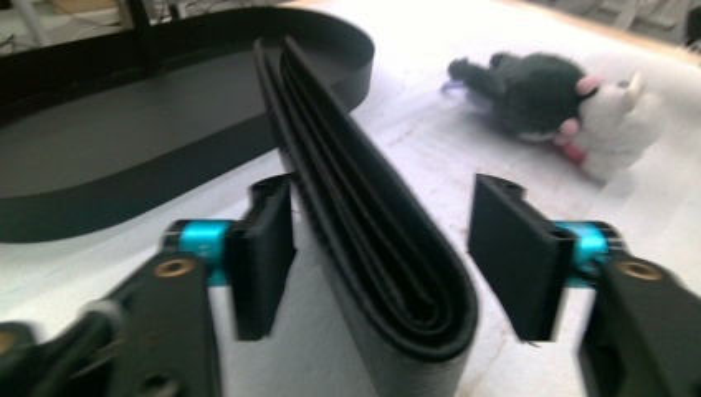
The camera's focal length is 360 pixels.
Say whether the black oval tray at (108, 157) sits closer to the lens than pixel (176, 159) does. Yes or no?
no

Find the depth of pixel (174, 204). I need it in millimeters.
roughly 194 mm

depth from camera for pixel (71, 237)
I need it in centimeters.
roughly 17.4 cm

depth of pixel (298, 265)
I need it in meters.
roughly 0.172 m

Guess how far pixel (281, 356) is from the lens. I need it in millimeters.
roughly 142 mm

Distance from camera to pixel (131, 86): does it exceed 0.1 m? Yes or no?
yes

